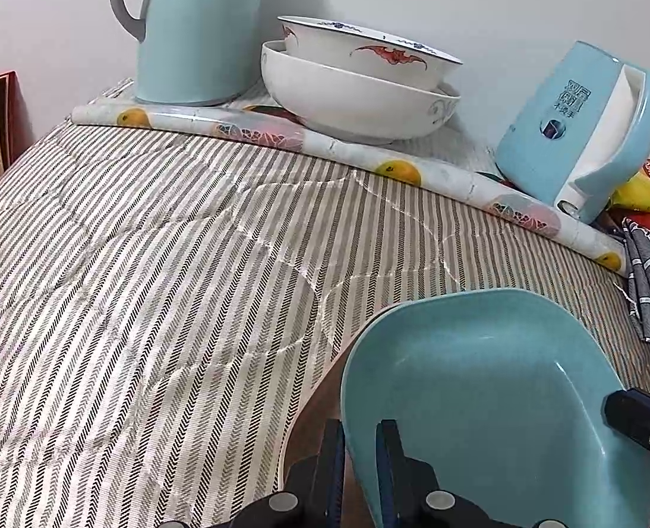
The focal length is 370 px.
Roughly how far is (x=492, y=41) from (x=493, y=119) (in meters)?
0.113

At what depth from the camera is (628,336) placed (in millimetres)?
256

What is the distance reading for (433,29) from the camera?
0.365m

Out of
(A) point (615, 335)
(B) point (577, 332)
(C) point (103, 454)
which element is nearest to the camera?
(C) point (103, 454)

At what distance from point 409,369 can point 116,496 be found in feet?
0.462

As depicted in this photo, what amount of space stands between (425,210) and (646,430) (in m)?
0.229

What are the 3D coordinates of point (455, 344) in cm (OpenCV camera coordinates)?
(6.0, 3.6, 15.7)

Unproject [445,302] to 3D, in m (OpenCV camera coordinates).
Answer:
(0.052, 0.016, 0.152)

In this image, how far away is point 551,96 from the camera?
30.1cm

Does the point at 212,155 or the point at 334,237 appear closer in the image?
the point at 334,237

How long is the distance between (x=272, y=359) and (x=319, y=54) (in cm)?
23.8

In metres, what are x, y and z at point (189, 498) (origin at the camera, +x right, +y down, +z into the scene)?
(-0.060, 0.094, 0.122)

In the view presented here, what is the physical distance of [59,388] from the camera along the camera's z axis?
0.460 ft

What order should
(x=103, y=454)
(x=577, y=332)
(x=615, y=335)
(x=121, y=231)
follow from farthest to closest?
(x=615, y=335) → (x=121, y=231) → (x=577, y=332) → (x=103, y=454)

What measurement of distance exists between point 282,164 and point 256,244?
9.6 cm

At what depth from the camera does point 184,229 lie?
22.5 cm

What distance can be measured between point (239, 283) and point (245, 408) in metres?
0.074

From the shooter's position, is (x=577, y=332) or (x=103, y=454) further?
(x=577, y=332)

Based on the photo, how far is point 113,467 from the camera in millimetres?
122

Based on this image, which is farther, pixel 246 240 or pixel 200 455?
pixel 246 240

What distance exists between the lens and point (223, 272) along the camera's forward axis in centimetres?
20.8

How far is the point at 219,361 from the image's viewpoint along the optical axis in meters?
0.169

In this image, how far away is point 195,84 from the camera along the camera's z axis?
31.9 centimetres
